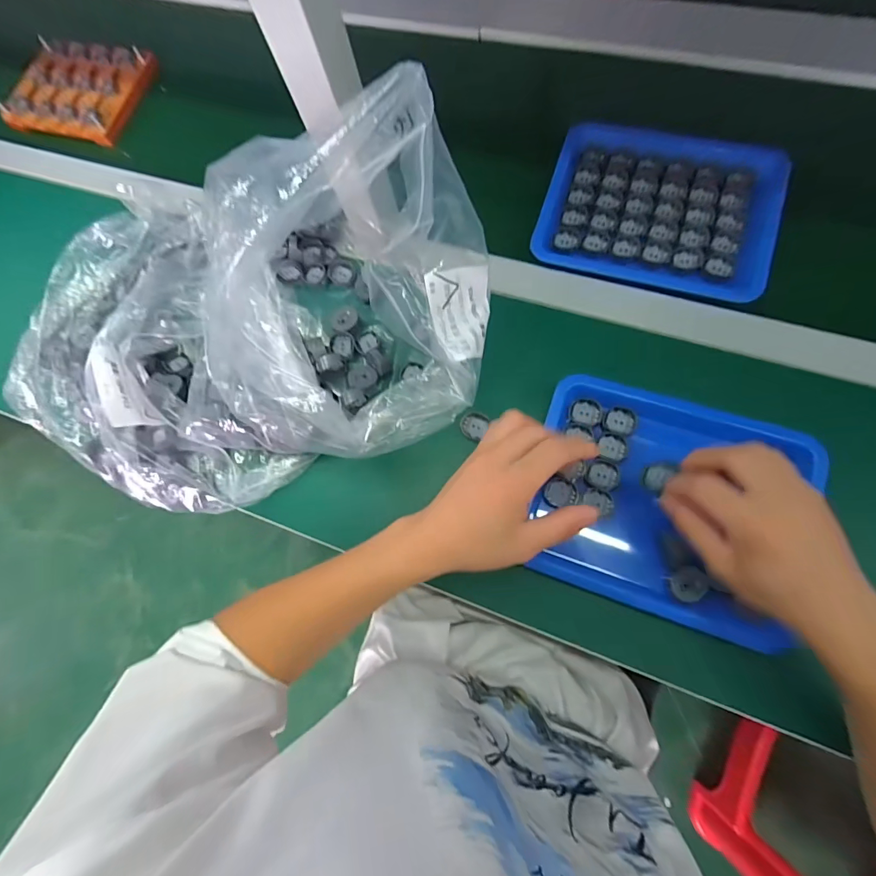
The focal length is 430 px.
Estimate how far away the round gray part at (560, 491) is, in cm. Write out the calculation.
Opposite edges: (542, 493), (577, 493)
Real size ≈ 3.1 cm
Apparent size = 577 − 542 = 35 px
Distance = focal length × real size / apparent size = 430 × 3.1 / 35 = 38.1 cm
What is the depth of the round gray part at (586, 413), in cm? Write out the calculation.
Opposite edges: (570, 414), (602, 414)
Real size ≈ 3.1 cm
Apparent size = 602 − 570 = 32 px
Distance = focal length × real size / apparent size = 430 × 3.1 / 32 = 41.7 cm
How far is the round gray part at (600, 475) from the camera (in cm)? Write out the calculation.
Opposite edges: (585, 477), (619, 477)
Real size ≈ 3.1 cm
Apparent size = 619 − 585 = 34 px
Distance = focal length × real size / apparent size = 430 × 3.1 / 34 = 39.2 cm
